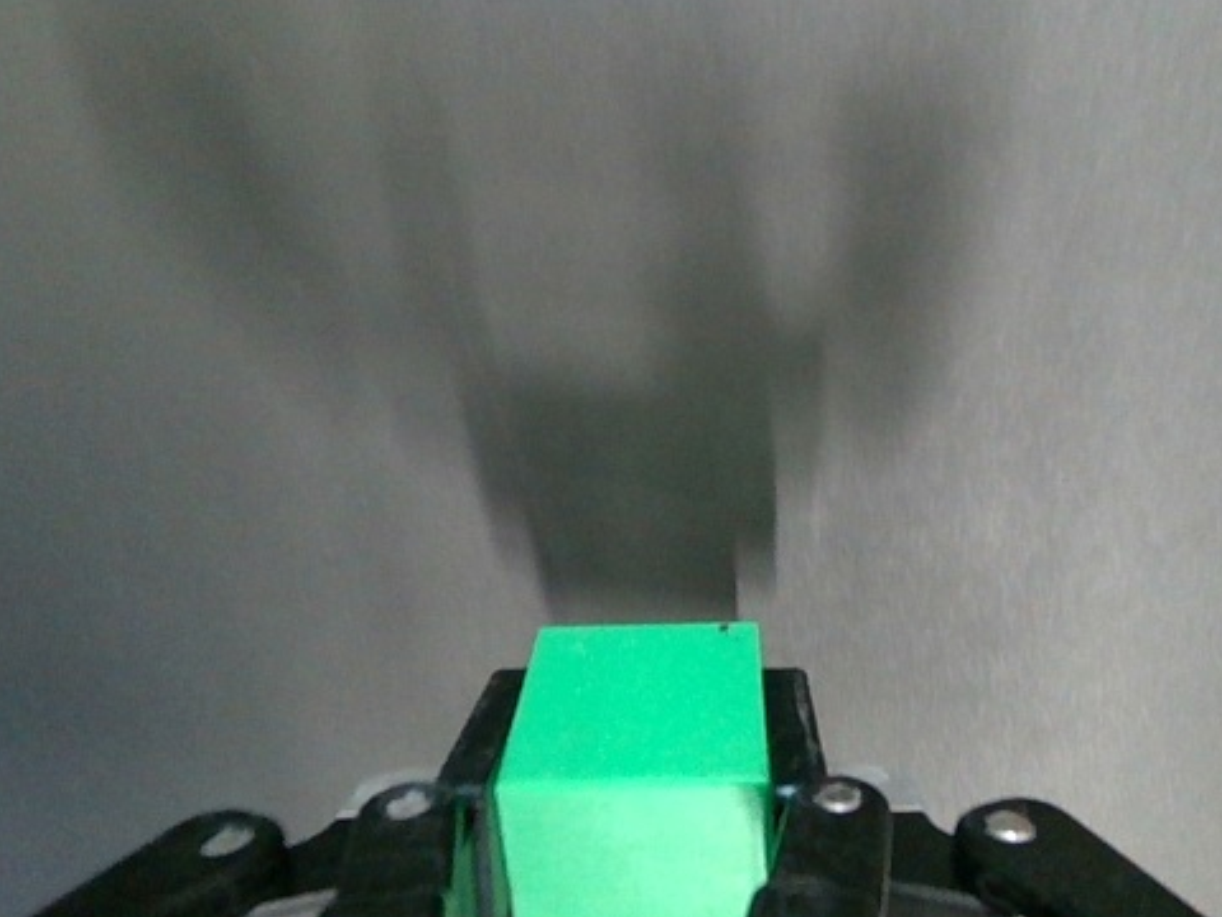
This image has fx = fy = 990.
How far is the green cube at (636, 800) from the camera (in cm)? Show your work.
True span: about 3.3 cm
Opposite edges: (492, 804), (769, 798)
Span in pixels = sqrt((769 - 492)^2 + (804 - 798)^2) = 277 px
Distance from the camera = focal length * true span / span in pixels = 990 * 3.3 / 277 = 11.8 cm
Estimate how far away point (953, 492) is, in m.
0.166
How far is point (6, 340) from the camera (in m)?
0.175
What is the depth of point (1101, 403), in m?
0.157
